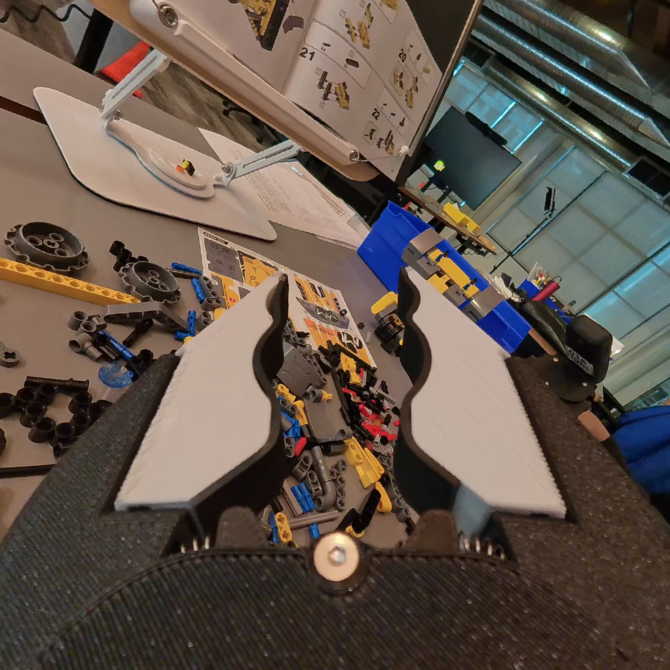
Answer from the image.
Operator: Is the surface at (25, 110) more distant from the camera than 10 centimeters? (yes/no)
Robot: yes
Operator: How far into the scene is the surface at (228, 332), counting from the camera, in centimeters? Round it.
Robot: ~10 centimeters
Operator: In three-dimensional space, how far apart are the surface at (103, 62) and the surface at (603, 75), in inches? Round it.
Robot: ~194 inches
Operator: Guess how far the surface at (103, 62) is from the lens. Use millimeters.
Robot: ~1811 millimeters
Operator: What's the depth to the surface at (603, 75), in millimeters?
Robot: ~4017 millimeters
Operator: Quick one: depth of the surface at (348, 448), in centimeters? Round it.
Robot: ~28 centimeters
